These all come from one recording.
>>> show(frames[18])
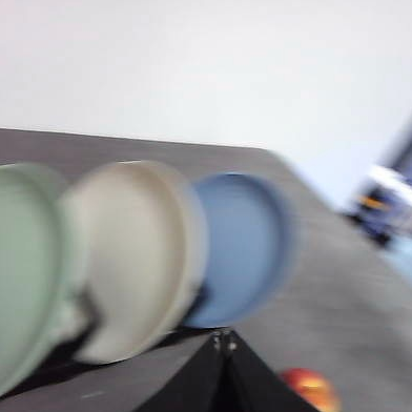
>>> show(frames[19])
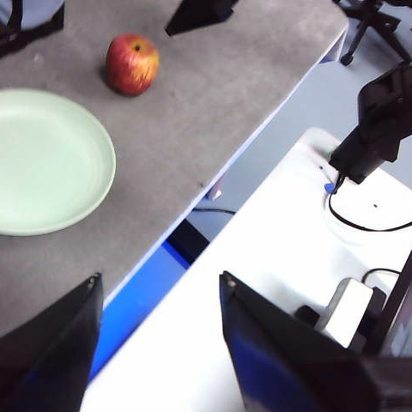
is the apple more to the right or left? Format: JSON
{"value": "left"}
